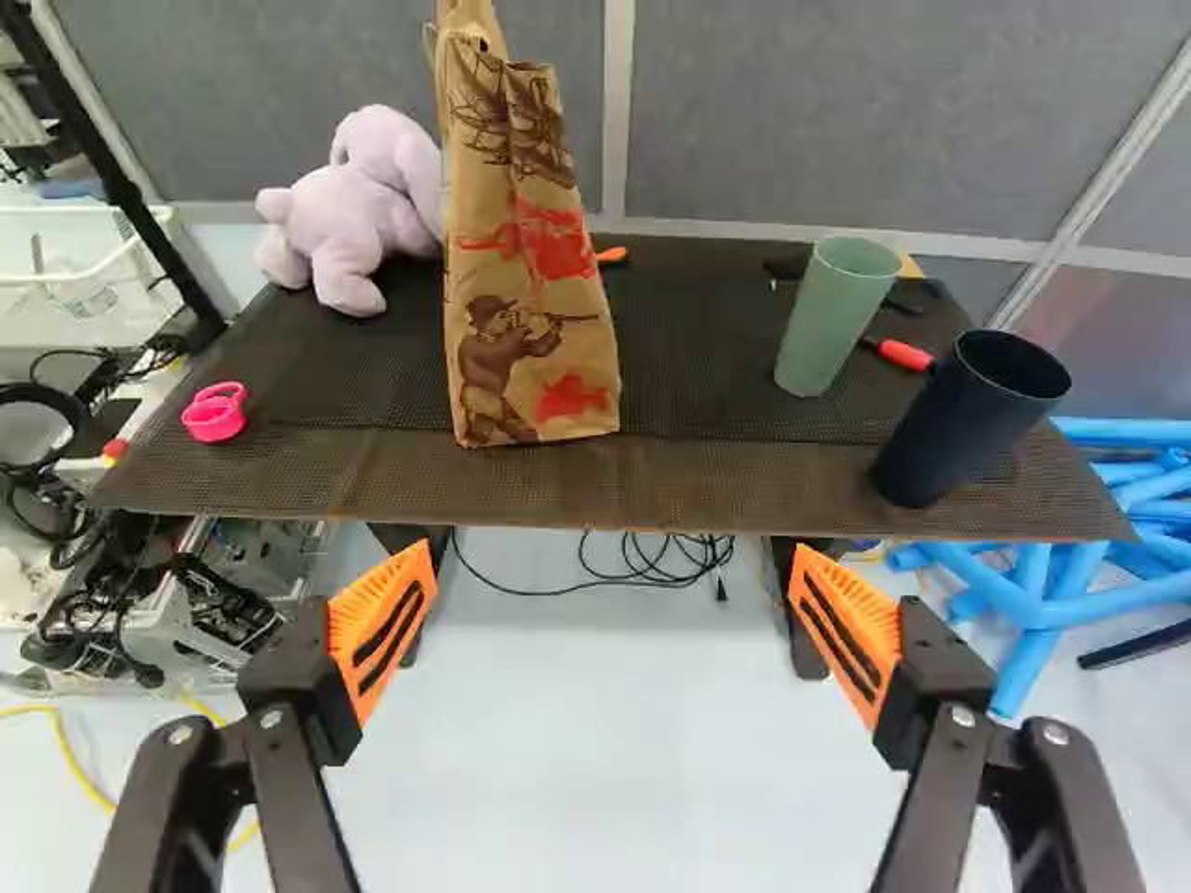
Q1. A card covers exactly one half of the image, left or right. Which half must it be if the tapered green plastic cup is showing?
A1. Left.

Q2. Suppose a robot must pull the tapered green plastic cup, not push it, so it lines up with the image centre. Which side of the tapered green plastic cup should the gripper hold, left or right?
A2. Left.

